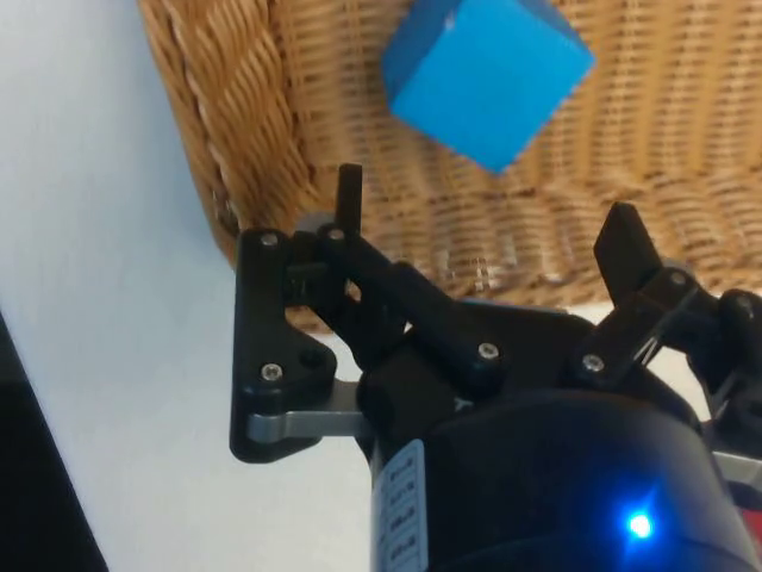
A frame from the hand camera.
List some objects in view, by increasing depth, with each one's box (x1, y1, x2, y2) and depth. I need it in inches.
- blue cube: [383, 0, 594, 173], 9.2 in
- brown wicker basket: [139, 0, 762, 305], 11.0 in

